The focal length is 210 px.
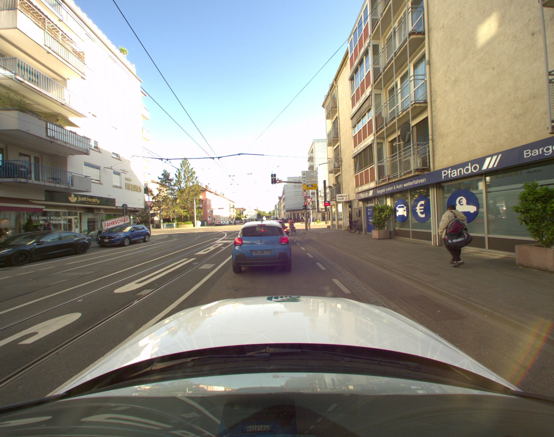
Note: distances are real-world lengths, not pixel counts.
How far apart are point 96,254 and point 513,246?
17157 mm

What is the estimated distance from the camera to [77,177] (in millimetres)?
14420

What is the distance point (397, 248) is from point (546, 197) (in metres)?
4.18

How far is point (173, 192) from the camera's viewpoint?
57.4m

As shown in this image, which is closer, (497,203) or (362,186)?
(497,203)

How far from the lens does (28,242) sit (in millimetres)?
10130

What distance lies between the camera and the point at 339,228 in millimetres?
20246

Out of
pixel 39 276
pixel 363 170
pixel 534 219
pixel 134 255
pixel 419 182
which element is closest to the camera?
pixel 534 219

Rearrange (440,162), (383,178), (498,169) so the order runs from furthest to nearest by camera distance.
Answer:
(383,178), (440,162), (498,169)

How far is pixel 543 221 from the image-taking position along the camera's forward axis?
4.50 metres

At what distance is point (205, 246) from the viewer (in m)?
12.5

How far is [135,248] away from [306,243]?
10861 mm

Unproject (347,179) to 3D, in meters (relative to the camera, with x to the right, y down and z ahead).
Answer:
(5.67, -3.17, 17.65)

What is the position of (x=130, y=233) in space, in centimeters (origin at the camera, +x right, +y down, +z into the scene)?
(-1141, 124, 1577)

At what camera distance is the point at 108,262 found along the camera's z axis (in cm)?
839

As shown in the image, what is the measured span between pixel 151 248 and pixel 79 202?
9.29 meters

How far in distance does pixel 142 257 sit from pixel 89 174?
44.8ft

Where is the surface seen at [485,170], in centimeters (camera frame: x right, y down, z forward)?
(580, -130, 586)

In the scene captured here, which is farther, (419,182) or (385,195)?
(385,195)

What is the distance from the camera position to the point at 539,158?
467cm

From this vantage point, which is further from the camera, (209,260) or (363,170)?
(363,170)

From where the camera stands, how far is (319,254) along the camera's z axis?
28.9ft

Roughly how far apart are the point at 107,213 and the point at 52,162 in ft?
22.0
